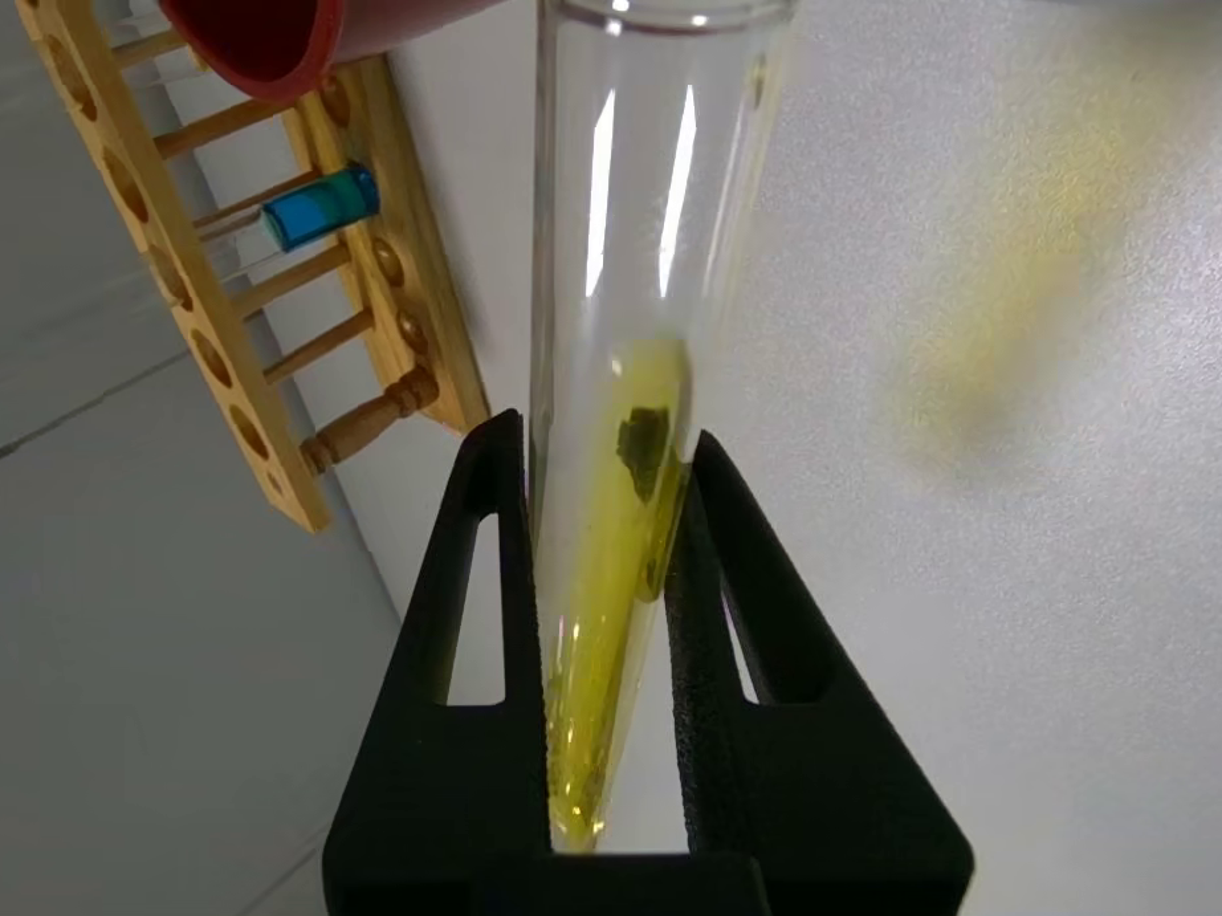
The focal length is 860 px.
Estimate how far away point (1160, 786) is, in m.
0.191
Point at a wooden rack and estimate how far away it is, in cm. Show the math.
Location: (347, 127)
Edges: (154, 272), (411, 141)
Size in the image = √((411 − 154)² + (272 − 141)²) = 288 px
Actual size ≈ 9.3 cm
Depth = focal length × actual size ÷ size in the image = 860 × 9.3 ÷ 288 = 27.8 cm
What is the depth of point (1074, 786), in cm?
21.3
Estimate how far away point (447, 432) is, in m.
0.400
